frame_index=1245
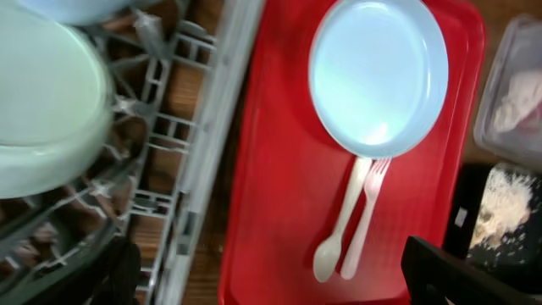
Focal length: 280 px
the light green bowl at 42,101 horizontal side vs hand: left
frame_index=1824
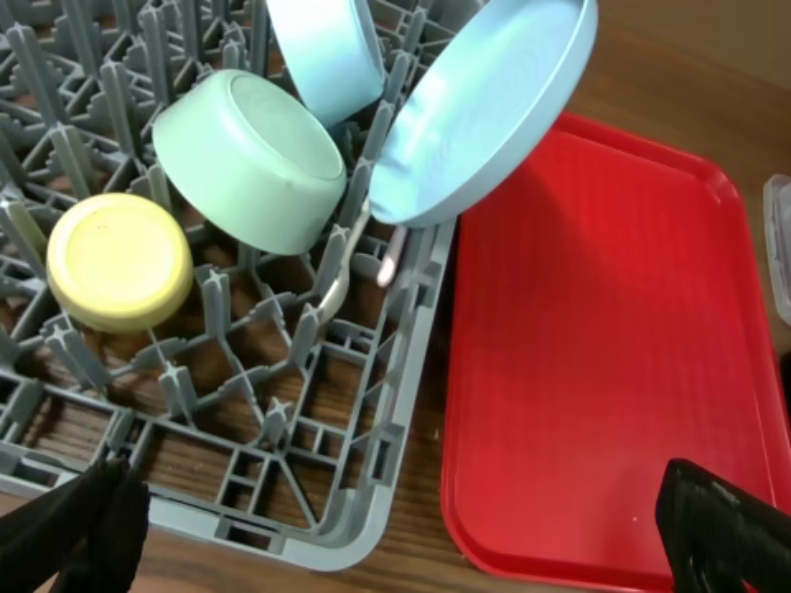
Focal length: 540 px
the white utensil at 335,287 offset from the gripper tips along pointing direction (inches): 9.1
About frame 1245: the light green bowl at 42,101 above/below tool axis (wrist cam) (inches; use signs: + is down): -1.3
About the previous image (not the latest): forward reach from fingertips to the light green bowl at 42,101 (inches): 2.8
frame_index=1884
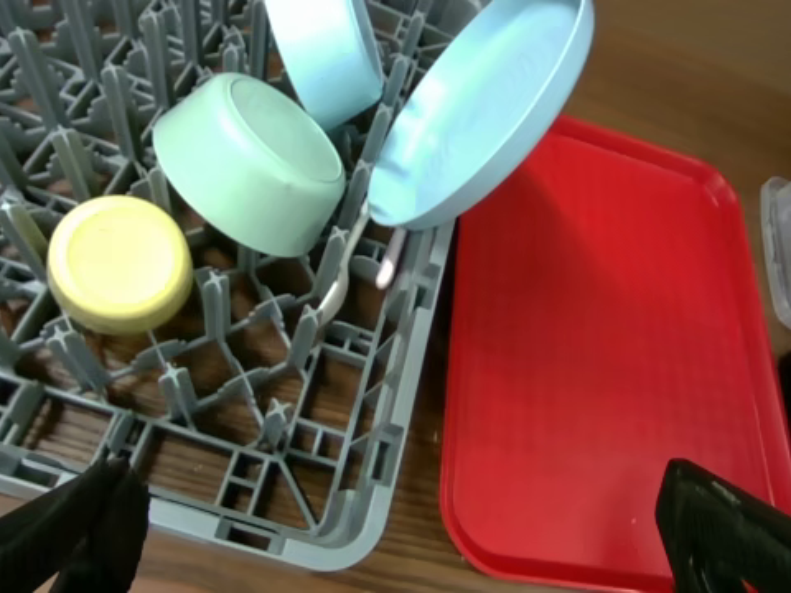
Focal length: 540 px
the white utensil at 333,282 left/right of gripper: left
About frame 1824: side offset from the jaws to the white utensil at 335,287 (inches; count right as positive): -1.6
